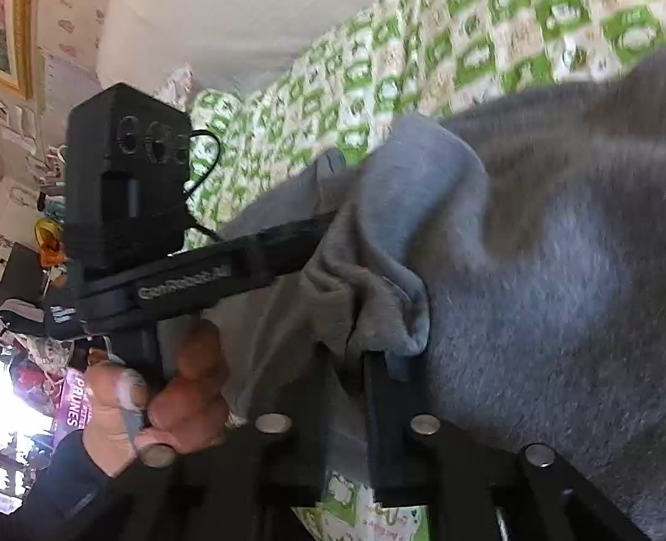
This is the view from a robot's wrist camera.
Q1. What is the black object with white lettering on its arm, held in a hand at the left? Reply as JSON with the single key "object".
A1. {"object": "hand-held gripper"}

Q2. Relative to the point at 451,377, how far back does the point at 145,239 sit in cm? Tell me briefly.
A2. Looks like 4.3 centimeters.

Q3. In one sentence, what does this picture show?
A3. A hand holds a black gripper beside a bunched-up grey cloth on a green and white patterned cover, with another gripper's jaws in the foreground and a cluttered room behind.

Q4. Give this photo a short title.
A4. Gripping Grey Fabric on a Bed

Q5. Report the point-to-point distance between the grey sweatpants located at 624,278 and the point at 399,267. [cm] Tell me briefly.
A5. About 7.4 centimeters.

